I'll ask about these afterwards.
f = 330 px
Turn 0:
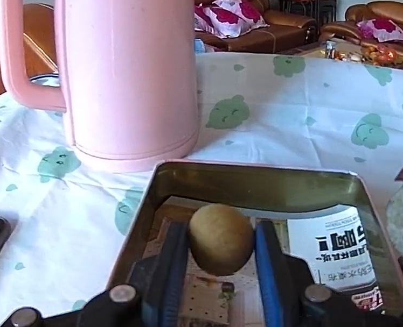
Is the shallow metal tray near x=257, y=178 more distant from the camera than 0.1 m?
Yes
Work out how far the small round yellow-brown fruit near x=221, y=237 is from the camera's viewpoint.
Around 0.112 m
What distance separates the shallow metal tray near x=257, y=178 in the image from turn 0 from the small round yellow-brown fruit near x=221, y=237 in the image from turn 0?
Around 0.130 m
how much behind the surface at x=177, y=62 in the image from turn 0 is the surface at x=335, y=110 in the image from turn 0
Around 0.096 m
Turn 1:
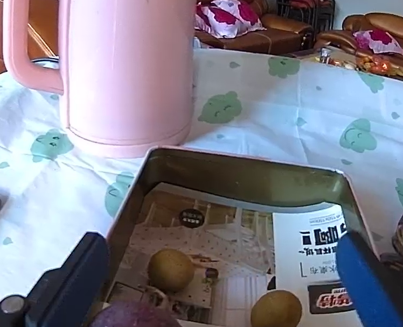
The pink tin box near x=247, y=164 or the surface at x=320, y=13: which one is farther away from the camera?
The surface at x=320, y=13
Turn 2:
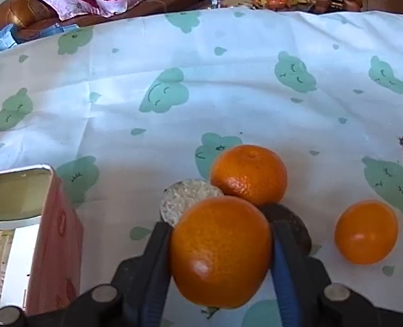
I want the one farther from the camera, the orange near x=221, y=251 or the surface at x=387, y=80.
The surface at x=387, y=80
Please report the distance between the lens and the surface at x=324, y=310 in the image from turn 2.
Around 0.072 m
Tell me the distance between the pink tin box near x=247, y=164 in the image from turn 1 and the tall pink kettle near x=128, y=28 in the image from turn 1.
Around 0.149 m
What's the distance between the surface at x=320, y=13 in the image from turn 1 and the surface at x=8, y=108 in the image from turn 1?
Around 4.101 m
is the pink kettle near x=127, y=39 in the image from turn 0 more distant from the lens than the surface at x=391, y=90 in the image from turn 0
No
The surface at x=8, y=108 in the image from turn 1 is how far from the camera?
Around 0.326 m
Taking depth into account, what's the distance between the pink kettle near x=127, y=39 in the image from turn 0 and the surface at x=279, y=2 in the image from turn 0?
Around 4.157 m
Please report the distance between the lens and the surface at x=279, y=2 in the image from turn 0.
Around 3.768 m
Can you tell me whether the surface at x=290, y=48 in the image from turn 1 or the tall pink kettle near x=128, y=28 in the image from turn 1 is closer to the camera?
The tall pink kettle near x=128, y=28 in the image from turn 1
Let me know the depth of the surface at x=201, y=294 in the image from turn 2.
Around 0.098 m
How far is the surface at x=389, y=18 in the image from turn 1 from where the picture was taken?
Around 3.140 m
